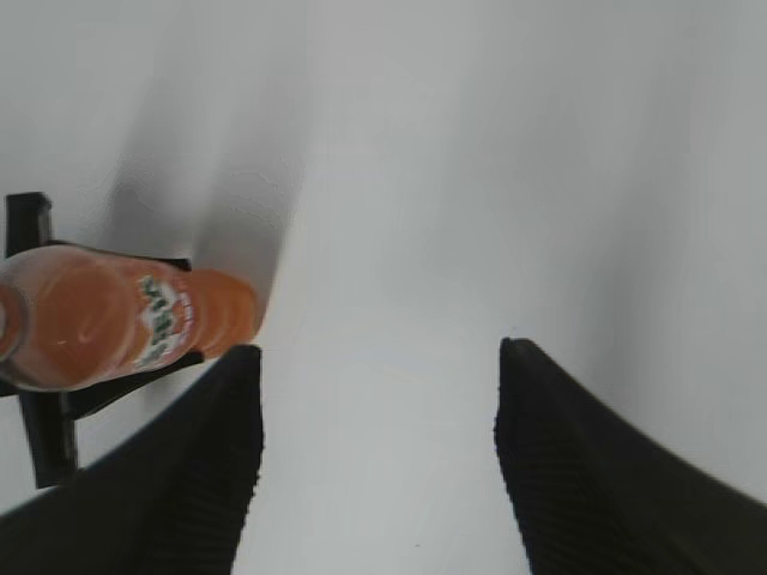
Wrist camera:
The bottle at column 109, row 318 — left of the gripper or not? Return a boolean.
True
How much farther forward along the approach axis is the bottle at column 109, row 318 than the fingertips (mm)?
105mm.
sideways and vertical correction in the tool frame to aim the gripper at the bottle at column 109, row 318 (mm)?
104mm to the left, then 41mm down.
